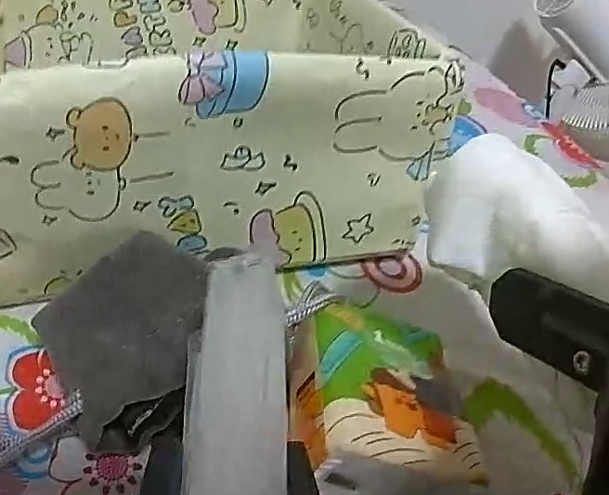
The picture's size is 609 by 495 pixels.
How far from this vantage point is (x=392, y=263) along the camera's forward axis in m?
0.263

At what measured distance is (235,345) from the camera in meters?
0.110

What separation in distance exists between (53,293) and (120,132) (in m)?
0.076

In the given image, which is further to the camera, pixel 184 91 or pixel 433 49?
pixel 433 49

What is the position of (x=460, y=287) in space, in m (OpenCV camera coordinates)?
(0.073, 0.017, 0.259)

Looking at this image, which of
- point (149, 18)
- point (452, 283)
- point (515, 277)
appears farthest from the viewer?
point (149, 18)

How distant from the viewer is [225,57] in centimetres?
16.7

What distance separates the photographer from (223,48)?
1.018ft

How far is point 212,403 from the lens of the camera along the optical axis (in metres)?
0.098

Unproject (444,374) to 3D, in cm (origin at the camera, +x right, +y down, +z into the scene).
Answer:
(4.7, 4.1, 18.4)

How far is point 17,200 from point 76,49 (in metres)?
0.151

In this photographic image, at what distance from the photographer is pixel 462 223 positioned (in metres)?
0.148

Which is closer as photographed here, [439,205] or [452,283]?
[439,205]

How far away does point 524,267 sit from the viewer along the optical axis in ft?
0.450

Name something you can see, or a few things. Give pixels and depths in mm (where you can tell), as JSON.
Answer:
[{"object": "white padded pouch", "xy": [513, 207], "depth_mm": 140}, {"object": "yellow cartoon-print fabric box", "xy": [179, 142], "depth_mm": 177}, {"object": "green-orange tissue pack", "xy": [388, 402], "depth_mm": 155}, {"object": "grey drawstring pouch", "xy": [123, 328], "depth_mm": 167}, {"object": "clear plastic packet", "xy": [230, 449]}]

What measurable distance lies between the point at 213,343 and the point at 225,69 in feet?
0.305

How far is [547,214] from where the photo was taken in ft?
0.446

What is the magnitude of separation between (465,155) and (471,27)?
754 mm
